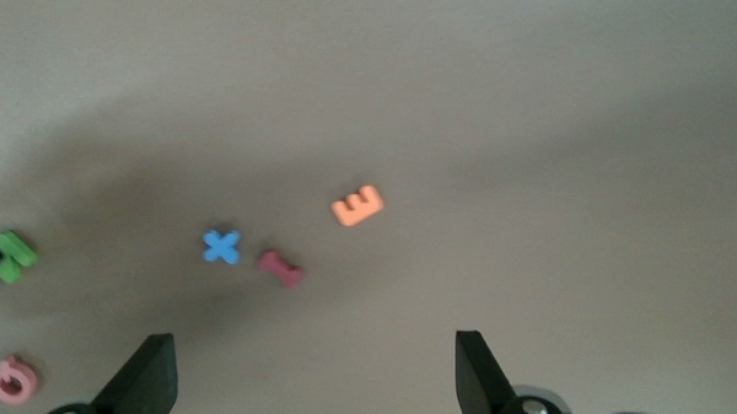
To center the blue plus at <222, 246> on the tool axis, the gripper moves 7.9 cm left and 2.0 cm down.
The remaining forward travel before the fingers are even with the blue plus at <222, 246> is 18.9 cm.
